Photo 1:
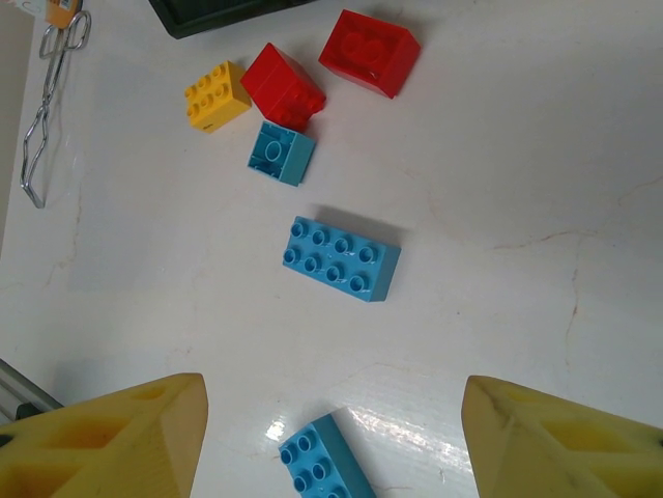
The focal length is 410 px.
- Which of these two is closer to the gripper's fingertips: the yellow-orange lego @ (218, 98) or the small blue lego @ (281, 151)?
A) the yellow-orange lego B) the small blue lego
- B
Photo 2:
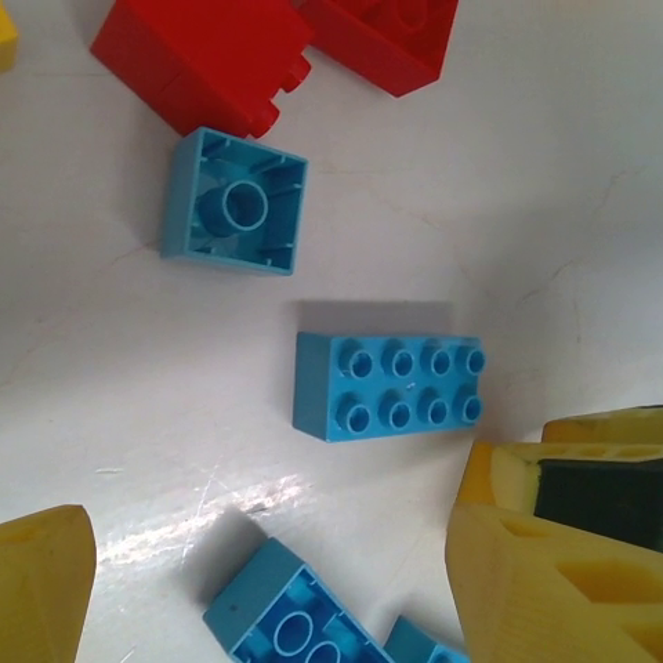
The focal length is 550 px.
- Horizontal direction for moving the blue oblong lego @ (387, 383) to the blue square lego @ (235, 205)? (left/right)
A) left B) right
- A
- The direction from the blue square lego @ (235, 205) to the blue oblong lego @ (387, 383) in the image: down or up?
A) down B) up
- A
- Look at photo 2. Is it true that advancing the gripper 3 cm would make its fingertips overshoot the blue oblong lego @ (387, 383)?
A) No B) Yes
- A
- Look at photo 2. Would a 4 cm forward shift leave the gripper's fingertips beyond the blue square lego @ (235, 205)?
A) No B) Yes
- A
